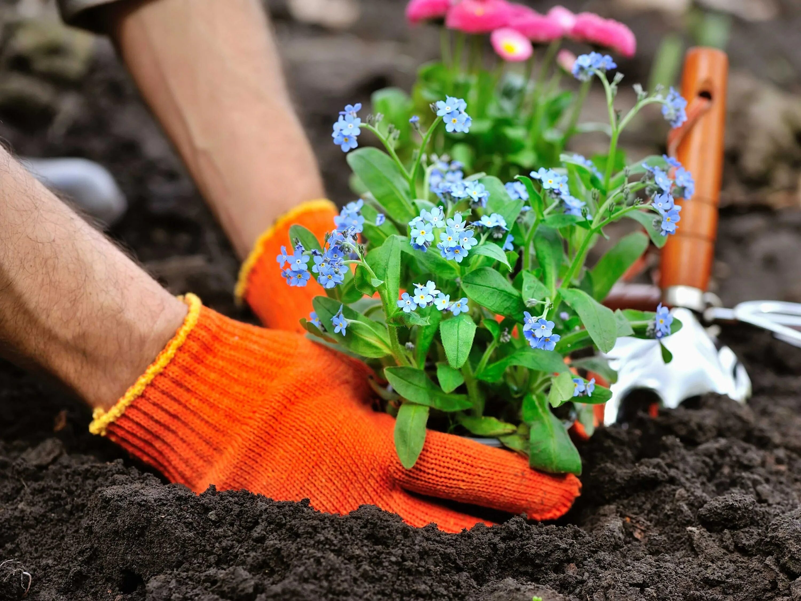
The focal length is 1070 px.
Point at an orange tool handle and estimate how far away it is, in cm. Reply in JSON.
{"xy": [701, 165], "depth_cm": 63.6}
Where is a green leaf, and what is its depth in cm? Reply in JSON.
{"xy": [525, 361], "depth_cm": 47.5}
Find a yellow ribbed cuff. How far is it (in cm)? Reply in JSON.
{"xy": [150, 372], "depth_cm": 49.6}
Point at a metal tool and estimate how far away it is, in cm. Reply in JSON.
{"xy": [687, 263], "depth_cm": 63.6}
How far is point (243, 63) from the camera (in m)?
0.674
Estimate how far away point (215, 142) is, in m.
0.655
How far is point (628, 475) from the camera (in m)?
0.512
